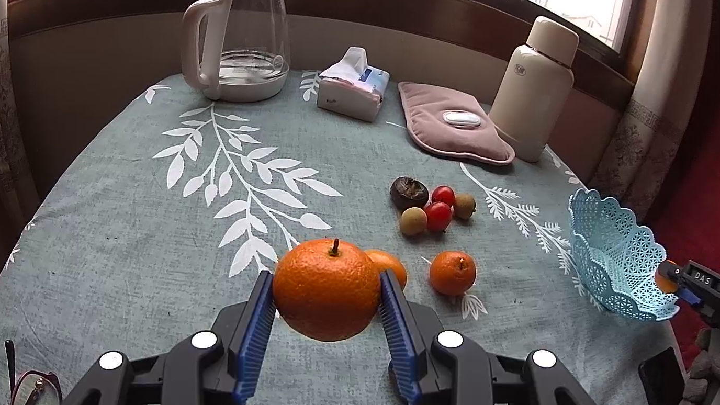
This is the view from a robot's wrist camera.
A curtain is lowered over the photo from its top edge. Which of the dark wrinkled fruit at (409, 192) or the tangerine at (325, 284) gets covered first?
[A] the tangerine [B] the dark wrinkled fruit
B
Suppose the frame gets spun around a half turn. Would the tangerine at (325, 284) then be to the left or right of the brown fruit at (465, 201)?
[A] right [B] left
A
If a card slides sideways across the lens and the brown fruit at (465, 201) is still visible after the tangerine at (325, 284) is hidden, which side did the card come from, left or right?
[A] right [B] left
B
Compared with the brown fruit at (465, 201), does the tangerine at (325, 284) need the focus ring turned more toward infinity?
[A] yes [B] no
B
